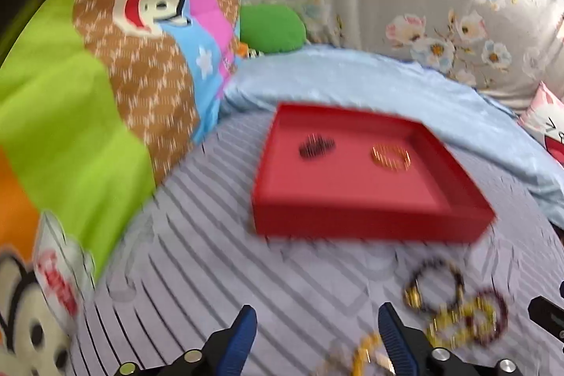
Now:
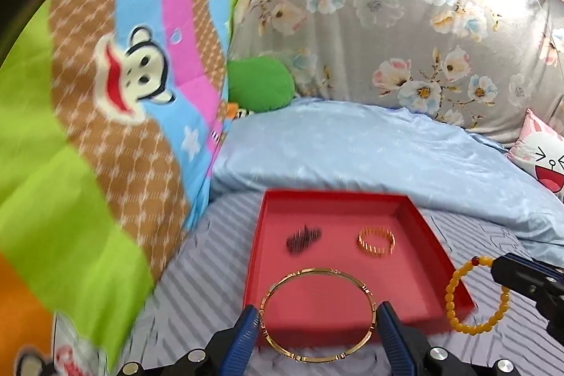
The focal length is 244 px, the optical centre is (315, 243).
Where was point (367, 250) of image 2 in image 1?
[382, 163]
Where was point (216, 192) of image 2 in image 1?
[225, 113]
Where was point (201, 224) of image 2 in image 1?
[209, 137]
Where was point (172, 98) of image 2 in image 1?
[187, 23]
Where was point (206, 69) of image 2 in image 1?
[221, 4]
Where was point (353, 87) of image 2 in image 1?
[365, 38]
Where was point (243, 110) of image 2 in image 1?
[253, 51]
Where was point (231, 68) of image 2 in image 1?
[243, 12]
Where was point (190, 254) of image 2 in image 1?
[197, 160]
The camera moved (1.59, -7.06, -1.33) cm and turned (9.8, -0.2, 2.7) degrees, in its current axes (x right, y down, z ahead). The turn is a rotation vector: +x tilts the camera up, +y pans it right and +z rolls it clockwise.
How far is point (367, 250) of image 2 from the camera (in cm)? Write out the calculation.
Same point in image 1: (382, 163)
Lens distortion: too large to triangulate
Estimated depth ~ 34.2 cm
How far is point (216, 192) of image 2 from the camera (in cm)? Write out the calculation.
Same point in image 1: (225, 113)
Lens distortion: too large to triangulate
Estimated depth ~ 45.5 cm
